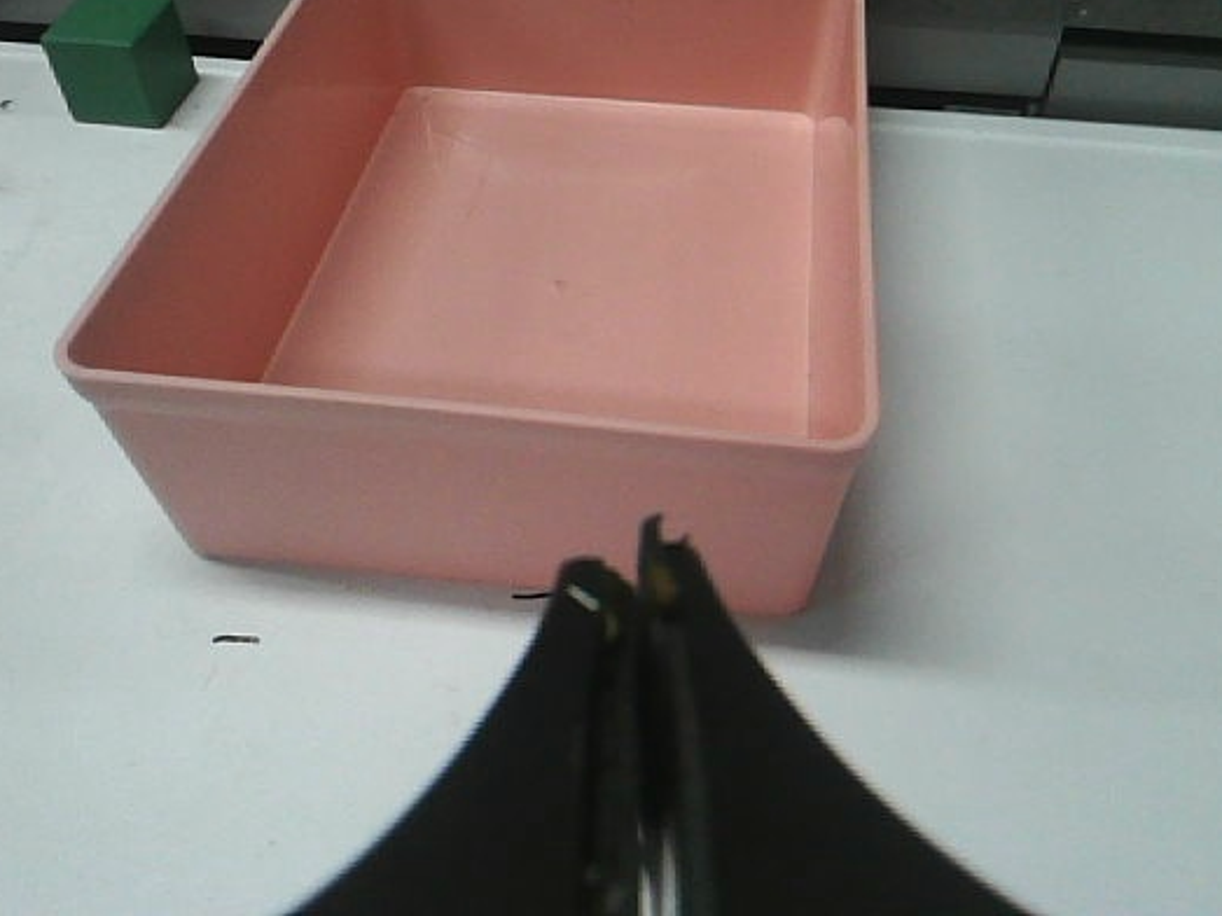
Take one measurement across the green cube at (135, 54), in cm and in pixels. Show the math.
True span: about 6.4 cm
Edges: (59, 80), (185, 38)
Apparent span = sqrt((185 - 59)^2 + (80 - 38)^2) = 133 px
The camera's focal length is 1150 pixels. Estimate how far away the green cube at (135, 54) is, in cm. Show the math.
Depth = focal length * true span / apparent span = 1150 * 6.4 / 133 = 55.3 cm
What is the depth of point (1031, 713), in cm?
36.4
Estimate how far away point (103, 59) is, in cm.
56.7
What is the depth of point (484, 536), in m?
0.37
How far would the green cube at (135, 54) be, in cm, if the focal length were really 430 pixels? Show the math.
Depth = focal length * true span / apparent span = 430 * 6.4 / 133 = 20.7 cm
